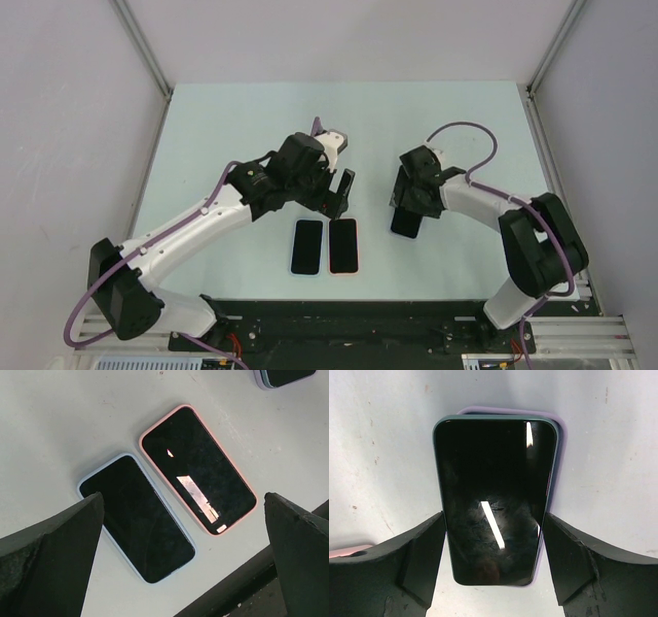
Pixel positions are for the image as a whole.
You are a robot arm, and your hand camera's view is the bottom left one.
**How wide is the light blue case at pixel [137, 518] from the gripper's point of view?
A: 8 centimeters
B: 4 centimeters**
A: 8 centimeters

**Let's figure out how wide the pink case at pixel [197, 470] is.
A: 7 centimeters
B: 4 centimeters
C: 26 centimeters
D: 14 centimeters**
A: 7 centimeters

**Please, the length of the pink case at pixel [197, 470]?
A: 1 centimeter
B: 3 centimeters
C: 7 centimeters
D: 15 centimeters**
D: 15 centimeters

